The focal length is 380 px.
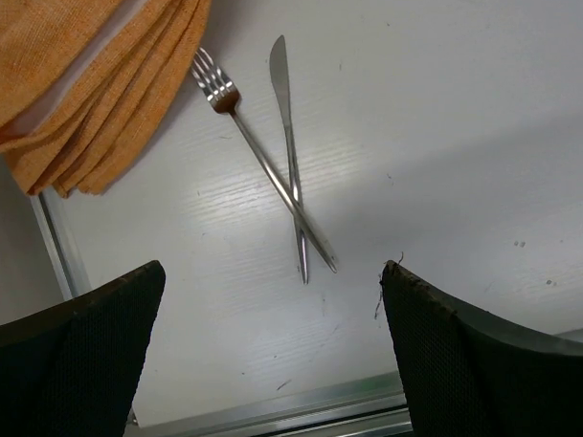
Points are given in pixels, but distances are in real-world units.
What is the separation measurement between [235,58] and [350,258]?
20.1 centimetres

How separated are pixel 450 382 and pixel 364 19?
30.3cm

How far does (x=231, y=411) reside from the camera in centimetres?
35.6

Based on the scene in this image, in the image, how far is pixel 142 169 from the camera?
1.133 feet

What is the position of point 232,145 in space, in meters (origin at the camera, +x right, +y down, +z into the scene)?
(-0.053, -0.065, 0.334)

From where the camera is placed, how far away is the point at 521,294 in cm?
31.6

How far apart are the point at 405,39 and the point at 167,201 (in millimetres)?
248

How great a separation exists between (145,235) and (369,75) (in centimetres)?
24.6

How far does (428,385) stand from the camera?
10.2 cm

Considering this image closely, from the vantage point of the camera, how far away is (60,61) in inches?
10.51

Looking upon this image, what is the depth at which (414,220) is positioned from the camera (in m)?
0.321

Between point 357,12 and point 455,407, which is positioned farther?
point 357,12

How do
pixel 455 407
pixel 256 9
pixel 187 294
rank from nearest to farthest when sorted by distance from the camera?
1. pixel 455 407
2. pixel 256 9
3. pixel 187 294

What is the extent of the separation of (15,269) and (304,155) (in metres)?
0.303

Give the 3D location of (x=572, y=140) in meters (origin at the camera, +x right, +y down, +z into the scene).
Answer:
(0.223, -0.062, 0.300)

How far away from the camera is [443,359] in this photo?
3.63 inches

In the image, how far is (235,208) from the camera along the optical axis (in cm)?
33.9

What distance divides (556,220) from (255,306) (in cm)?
26.5

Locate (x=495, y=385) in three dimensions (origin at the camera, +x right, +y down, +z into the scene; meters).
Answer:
(0.038, 0.031, 0.070)

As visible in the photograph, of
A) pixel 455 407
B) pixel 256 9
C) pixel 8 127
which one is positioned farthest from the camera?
pixel 256 9

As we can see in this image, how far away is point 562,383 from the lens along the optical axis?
5.3cm

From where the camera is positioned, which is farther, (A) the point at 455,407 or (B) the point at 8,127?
(B) the point at 8,127

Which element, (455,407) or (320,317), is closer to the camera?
(455,407)
